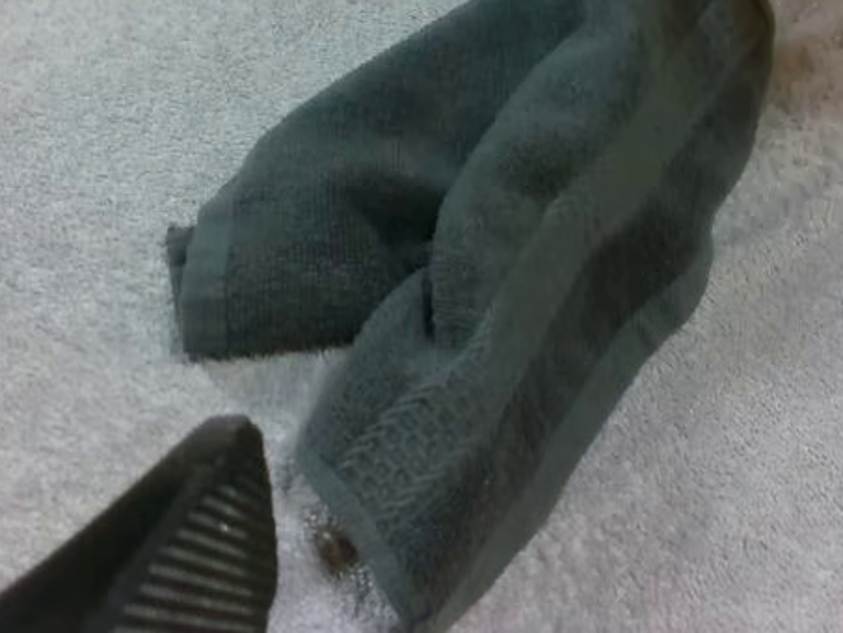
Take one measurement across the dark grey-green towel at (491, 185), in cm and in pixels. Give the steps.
Physical size ≈ 15.7 cm
Endpoints: (385, 53), (638, 370)
Size in the image = √((638 − 385)² + (370 − 53)²) = 406 px
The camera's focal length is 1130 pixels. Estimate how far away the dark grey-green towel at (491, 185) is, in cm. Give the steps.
Depth = focal length × physical size / size in the image = 1130 × 15.7 / 406 = 43.7 cm
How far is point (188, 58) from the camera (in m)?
0.44
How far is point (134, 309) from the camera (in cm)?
37.5
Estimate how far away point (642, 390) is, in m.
0.39
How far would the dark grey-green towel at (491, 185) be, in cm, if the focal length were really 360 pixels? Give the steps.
Depth = focal length × physical size / size in the image = 360 × 15.7 / 406 = 13.9 cm
